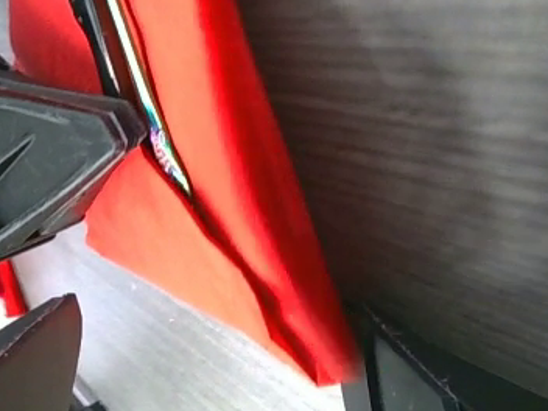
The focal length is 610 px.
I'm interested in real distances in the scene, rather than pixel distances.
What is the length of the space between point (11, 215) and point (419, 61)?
161 mm

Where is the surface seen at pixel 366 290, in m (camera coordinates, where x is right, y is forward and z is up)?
(0.022, 0.147, -0.020)

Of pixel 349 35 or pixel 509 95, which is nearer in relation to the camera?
pixel 509 95

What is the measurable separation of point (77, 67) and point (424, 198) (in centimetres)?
15.6

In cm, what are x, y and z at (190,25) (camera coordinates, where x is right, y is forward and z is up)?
(-2.0, 14.4, 4.2)

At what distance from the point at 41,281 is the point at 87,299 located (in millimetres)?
118

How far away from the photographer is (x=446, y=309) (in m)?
0.13

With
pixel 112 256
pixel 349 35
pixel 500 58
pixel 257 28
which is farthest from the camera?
pixel 112 256

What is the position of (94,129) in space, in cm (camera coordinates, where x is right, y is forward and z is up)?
(-5.6, 18.6, 2.3)

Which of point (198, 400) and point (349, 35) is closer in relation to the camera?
point (349, 35)

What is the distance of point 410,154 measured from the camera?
120 millimetres

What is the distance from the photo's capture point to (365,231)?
0.14 metres

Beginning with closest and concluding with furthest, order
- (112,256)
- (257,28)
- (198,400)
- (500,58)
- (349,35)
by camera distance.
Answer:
(500,58), (349,35), (257,28), (112,256), (198,400)

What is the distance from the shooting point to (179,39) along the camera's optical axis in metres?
0.15

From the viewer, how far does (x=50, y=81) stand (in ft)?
0.82

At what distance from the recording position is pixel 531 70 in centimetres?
9.4

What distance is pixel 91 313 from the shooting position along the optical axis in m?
0.38

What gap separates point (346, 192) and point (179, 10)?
5.9 centimetres

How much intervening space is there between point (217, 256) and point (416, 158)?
0.07 m

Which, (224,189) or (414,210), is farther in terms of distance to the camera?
(224,189)

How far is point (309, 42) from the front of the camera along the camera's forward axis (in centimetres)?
12.9

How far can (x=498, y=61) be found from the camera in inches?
3.85

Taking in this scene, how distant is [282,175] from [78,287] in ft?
0.88
